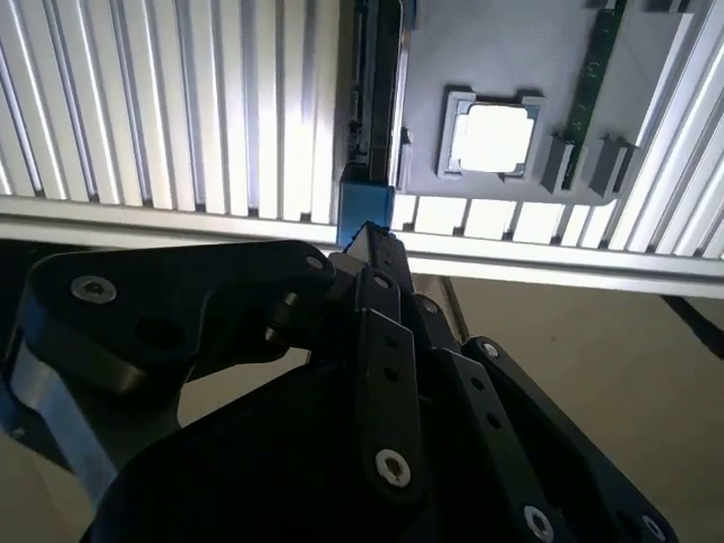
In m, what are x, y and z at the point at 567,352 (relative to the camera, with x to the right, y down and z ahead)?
(0.695, 0.279, 1.497)

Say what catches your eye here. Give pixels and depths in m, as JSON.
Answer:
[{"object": "disk", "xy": [375, 113], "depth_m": 0.157}, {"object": "small square silver chip", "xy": [493, 136], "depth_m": 0.299}]

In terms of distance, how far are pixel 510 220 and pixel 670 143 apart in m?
0.119

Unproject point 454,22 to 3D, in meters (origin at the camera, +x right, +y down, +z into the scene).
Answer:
(0.058, -0.152, 0.273)

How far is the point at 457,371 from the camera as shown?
0.312ft

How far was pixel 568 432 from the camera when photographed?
9.6 cm

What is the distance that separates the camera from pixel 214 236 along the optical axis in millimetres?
366

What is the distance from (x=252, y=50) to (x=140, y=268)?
0.255 m

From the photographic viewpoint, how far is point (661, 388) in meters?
1.578

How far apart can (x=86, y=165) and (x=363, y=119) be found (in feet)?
0.904

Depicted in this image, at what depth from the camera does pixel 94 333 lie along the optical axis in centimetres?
6.6

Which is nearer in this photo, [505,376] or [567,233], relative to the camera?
[505,376]

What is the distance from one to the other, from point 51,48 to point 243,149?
0.136 metres

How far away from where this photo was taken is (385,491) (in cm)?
6.1

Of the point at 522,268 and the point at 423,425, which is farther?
the point at 522,268

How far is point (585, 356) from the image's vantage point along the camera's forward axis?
4.942 ft

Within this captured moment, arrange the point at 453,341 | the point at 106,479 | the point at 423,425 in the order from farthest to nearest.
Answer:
the point at 453,341
the point at 423,425
the point at 106,479

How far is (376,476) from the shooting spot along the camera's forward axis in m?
0.063
